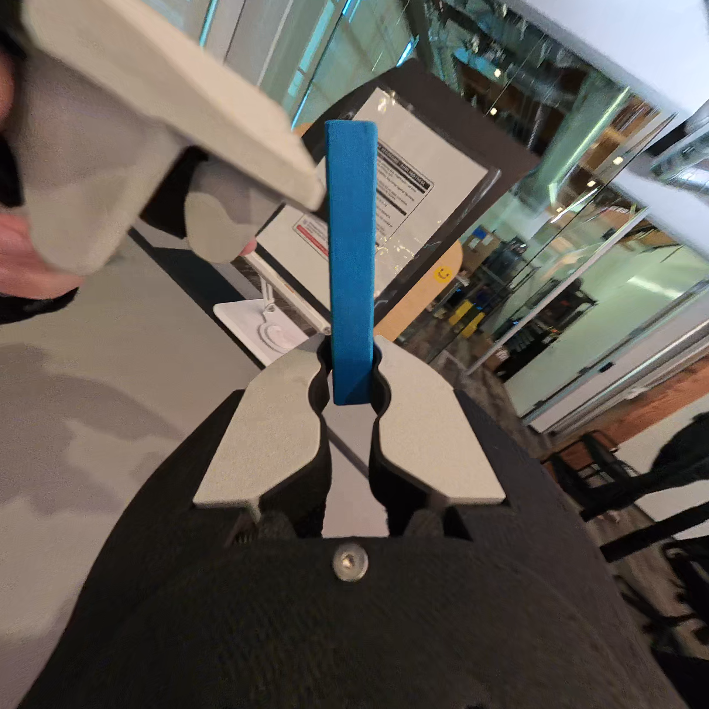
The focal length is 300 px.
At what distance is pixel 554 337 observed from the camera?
14.413 ft

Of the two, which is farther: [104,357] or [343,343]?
[104,357]

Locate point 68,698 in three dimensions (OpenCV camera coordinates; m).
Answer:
(-0.036, 0.043, 0.038)

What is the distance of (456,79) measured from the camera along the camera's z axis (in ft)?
14.473

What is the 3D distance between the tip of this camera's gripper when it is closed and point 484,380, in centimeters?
451.6

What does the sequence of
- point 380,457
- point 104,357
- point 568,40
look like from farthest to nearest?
point 568,40 → point 104,357 → point 380,457

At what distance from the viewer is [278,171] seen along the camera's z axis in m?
0.065

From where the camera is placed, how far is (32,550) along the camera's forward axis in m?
0.215

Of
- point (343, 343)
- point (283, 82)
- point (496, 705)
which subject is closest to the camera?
point (496, 705)

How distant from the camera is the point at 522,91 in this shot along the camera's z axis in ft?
12.278

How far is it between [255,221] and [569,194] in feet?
21.183

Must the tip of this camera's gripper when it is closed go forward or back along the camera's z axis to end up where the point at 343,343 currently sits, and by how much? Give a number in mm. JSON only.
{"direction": "back", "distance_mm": 38}

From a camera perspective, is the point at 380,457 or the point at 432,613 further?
the point at 380,457

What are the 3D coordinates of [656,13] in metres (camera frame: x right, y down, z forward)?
(1.761, -1.990, 1.737)

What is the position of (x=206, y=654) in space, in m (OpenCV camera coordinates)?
(-0.020, 0.041, 0.041)

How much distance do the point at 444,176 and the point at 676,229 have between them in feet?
12.982

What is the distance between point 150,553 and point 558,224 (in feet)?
19.979

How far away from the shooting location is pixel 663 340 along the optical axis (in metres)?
3.103

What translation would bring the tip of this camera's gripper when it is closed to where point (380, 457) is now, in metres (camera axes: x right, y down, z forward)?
(0.008, 0.032, -0.072)

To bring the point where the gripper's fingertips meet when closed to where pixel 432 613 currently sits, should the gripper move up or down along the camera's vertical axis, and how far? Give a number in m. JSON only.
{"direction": "down", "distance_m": 0.046}

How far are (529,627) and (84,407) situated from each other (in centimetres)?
39.3

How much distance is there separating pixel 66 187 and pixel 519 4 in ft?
10.431

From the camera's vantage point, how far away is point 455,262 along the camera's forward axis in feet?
1.383

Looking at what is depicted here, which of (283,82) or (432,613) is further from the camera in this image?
(283,82)

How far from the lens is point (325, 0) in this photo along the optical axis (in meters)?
2.639

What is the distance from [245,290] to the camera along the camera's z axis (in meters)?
0.645

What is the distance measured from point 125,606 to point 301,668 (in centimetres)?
3.1
